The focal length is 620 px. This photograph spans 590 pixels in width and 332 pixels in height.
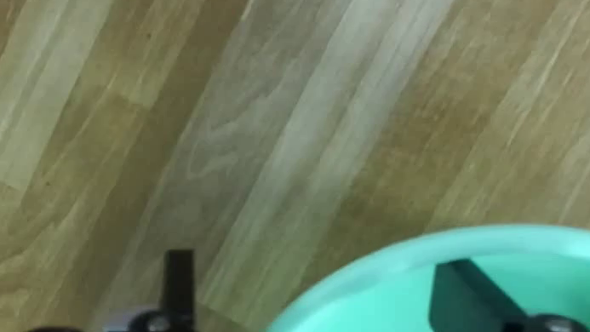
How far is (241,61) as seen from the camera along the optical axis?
20.5 centimetres

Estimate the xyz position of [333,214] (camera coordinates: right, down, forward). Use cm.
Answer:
(1.2, 1.6, 20.7)

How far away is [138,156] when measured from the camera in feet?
0.676

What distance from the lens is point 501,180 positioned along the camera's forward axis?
207 millimetres

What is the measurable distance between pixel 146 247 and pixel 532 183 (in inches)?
4.93

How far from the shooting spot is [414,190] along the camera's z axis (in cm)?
20.7

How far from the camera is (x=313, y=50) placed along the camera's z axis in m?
0.205

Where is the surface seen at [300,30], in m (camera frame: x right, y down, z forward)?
(0.001, -0.043, 0.205)

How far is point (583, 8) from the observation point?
205 millimetres

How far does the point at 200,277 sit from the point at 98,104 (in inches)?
2.68

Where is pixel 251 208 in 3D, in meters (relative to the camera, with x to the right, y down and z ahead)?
(-0.015, 0.014, 0.207)

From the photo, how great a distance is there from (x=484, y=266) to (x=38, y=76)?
5.97 inches

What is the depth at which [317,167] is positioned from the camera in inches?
8.13

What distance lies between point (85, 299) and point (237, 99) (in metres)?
0.087

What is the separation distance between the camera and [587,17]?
0.205 m

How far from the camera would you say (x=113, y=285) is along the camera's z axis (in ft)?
0.682

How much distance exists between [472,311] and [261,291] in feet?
0.266

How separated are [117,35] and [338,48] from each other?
0.072 m
